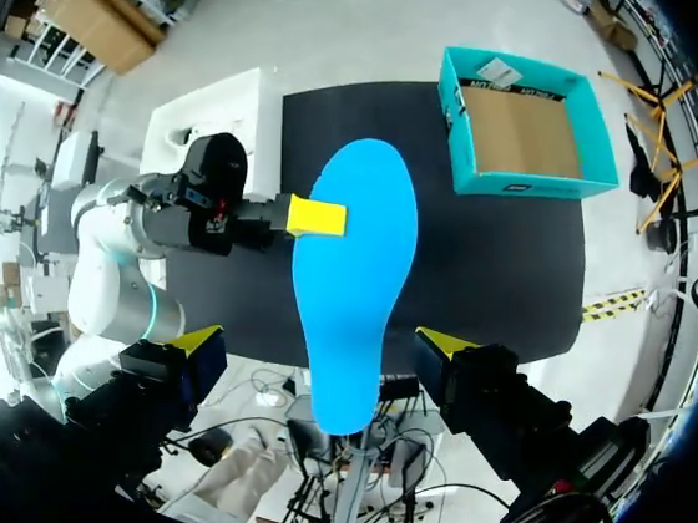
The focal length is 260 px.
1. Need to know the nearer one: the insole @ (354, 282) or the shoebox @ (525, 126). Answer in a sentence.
From the camera's viewpoint, the closer of the insole @ (354, 282) and the shoebox @ (525, 126) is the insole.
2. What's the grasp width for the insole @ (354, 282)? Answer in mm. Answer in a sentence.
Side to side, the width of the insole @ (354, 282) is about 79 mm.
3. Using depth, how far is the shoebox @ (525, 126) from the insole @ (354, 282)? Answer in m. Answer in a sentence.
The insole @ (354, 282) lies at a distance from the shoebox @ (525, 126) of about 0.637 m.
